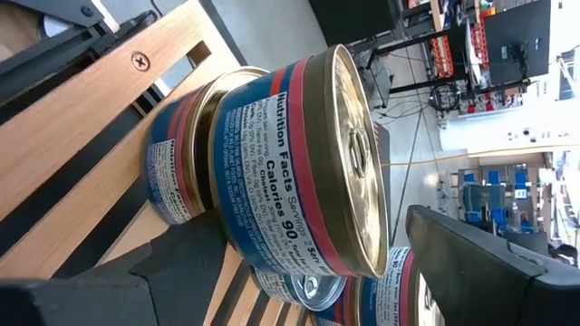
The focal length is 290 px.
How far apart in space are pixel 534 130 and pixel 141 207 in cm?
651.2

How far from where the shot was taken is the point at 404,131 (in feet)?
12.631

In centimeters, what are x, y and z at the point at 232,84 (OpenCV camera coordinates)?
(-2.7, -3.7, 13.3)

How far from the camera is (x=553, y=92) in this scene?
15.665ft

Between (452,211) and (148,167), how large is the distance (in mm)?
6091

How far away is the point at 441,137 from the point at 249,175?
656.9 centimetres

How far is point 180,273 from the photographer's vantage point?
70mm

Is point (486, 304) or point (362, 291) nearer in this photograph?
point (486, 304)

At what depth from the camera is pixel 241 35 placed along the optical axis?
63.22 inches

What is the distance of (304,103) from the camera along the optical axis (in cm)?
8.6

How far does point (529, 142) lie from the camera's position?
5.092 meters

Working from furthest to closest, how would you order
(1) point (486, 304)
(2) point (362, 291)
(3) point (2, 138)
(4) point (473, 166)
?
1. (4) point (473, 166)
2. (2) point (362, 291)
3. (3) point (2, 138)
4. (1) point (486, 304)

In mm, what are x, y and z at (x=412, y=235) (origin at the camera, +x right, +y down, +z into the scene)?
(42, 24, 102)

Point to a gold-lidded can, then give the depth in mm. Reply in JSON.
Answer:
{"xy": [299, 167], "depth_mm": 84}

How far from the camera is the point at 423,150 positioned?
460.1cm

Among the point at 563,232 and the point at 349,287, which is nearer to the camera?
the point at 349,287

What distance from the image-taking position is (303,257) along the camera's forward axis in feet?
0.312

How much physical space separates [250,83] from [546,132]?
648.8 cm
